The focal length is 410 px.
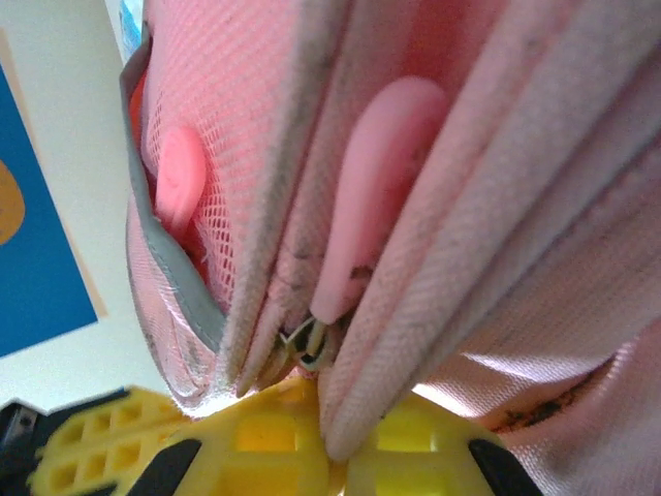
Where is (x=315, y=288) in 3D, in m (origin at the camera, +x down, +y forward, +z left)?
(0.007, 0.069, 0.002)

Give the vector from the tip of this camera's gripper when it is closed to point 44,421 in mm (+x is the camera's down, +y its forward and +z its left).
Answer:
(42, 82, 125)

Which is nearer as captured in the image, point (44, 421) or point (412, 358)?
point (412, 358)

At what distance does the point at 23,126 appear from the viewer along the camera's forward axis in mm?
520

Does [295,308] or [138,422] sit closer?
[295,308]

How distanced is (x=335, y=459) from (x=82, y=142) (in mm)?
629

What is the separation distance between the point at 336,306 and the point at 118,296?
0.654 m

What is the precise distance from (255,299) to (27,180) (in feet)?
1.997

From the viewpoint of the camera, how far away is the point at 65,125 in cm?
54.6

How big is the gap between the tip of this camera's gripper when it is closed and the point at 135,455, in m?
0.113

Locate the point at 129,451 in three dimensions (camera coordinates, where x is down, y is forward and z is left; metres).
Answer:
(0.081, 0.160, 0.079)

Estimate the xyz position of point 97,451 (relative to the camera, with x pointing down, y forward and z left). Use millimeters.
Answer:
(80, 159, 92)

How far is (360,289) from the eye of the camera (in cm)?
6.5

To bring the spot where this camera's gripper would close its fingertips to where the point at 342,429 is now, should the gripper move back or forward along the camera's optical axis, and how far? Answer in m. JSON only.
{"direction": "back", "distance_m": 0.028}

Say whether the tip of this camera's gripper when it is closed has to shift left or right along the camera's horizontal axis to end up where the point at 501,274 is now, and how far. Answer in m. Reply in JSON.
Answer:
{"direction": "right", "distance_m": 0.021}

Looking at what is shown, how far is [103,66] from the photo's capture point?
0.556 m

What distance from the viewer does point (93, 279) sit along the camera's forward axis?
603 mm

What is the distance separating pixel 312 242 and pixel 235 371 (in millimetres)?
33

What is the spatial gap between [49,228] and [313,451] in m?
0.631

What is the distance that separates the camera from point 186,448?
2.38 inches

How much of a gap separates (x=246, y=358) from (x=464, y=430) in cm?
4.1

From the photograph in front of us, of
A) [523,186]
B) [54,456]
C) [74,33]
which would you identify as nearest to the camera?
[523,186]

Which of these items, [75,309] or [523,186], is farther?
[75,309]

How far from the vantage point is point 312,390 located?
0.081 m

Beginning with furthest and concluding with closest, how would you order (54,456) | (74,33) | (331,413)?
(74,33)
(54,456)
(331,413)

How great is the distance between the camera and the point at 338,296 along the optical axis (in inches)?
2.57

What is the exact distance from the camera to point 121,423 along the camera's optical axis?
169 mm
